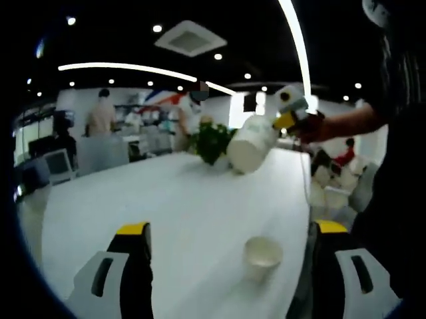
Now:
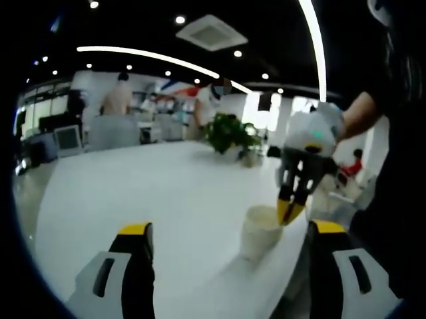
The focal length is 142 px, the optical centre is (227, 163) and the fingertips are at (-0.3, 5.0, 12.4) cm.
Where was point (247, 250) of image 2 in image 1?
[250, 273]
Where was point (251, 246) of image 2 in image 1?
[254, 268]
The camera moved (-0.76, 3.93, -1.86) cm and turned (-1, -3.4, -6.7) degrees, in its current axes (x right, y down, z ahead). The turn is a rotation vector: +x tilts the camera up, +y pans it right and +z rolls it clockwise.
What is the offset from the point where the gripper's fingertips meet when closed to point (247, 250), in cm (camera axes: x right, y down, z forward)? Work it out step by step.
Same point in image 1: (250, 273)
Lens distortion: too large to triangulate
Estimated depth ≈ 23.0 cm
Right of the camera ≈ 3.7 cm
Down from the camera ≈ 16.6 cm
Offset = (right, down, depth) - fingertips = (3.7, 16.6, 23.0) - (-0.3, 5.0, 12.4) = (4.0, 11.6, 10.6) cm
Between the fingers? no
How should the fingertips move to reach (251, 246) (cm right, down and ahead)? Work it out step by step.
Same point in image 1: (254, 268)
Lens distortion: too large to triangulate
Estimated depth ≈ 21.6 cm
Right of the camera ≈ 4.3 cm
Down from the camera ≈ 14.7 cm
Offset = (right, down, depth) - fingertips = (4.3, 14.7, 21.6) - (-0.3, 5.0, 12.4) = (4.6, 9.7, 9.2) cm
Between the fingers? no
